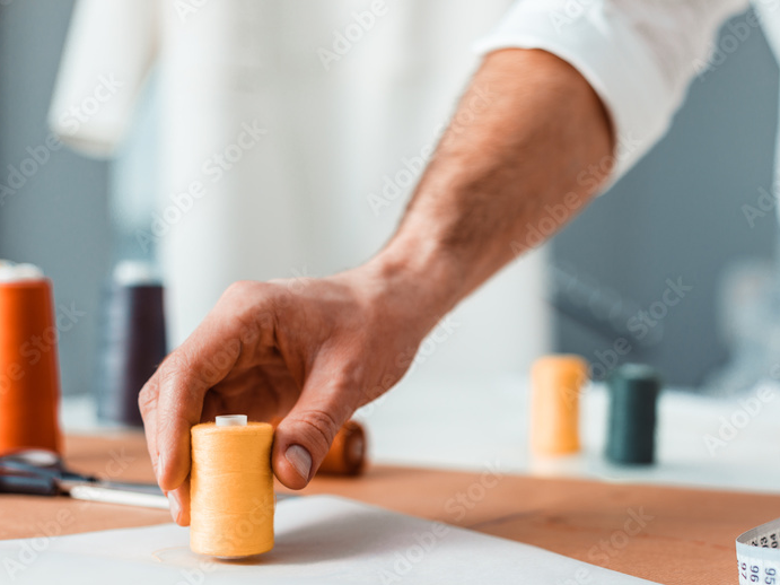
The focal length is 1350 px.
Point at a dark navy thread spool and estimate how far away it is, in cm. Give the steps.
Pixel: (130, 340)
Edge pixels: (117, 422), (140, 262)
Span in pixels = √((140 - 117)² + (422 - 262)²) = 162 px
Physical span ≈ 10.4 cm
Depth = focal length × physical span / span in pixels = 1350 × 10.4 / 162 = 86.7 cm
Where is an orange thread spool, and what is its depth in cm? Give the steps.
Pixel: (14, 365)
Edge pixels: (14, 451), (16, 265)
Span in pixels = √((16 - 14)² + (451 - 265)²) = 186 px
Physical span ≈ 10.4 cm
Depth = focal length × physical span / span in pixels = 1350 × 10.4 / 186 = 75.5 cm
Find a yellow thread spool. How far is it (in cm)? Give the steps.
Pixel: (231, 488)
Edge pixels: (231, 557), (233, 416)
Span in pixels = √((233 - 231)² + (557 - 416)²) = 141 px
Physical span ≈ 5.9 cm
Depth = focal length × physical span / span in pixels = 1350 × 5.9 / 141 = 56.5 cm
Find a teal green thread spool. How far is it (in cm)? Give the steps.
Pixel: (632, 415)
Edge pixels: (629, 464), (636, 364)
Span in pixels = √((636 - 629)² + (464 - 364)²) = 100 px
Physical span ≈ 6.1 cm
Depth = focal length × physical span / span in pixels = 1350 × 6.1 / 100 = 82.3 cm
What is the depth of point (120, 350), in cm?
87.3
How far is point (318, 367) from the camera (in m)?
0.620
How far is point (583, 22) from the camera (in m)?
0.759
